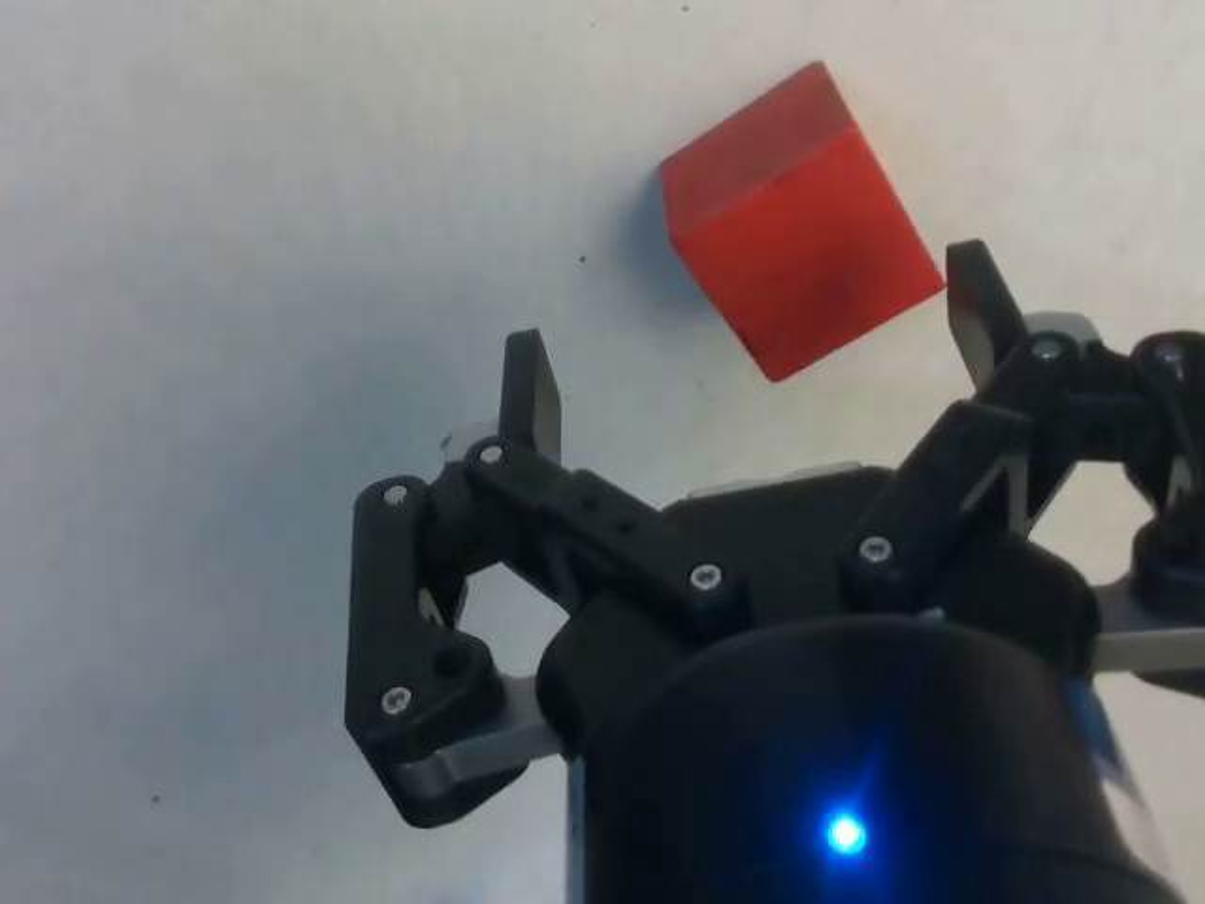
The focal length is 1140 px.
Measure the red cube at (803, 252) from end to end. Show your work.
Actual span ~ 6.6 cm
Opposite edges: (729, 119), (852, 338)
Apparent span = sqrt((852 - 729)**2 + (338 - 119)**2) = 251 px
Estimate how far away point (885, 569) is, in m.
0.132
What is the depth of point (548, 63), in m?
0.295
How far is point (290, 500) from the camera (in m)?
0.377
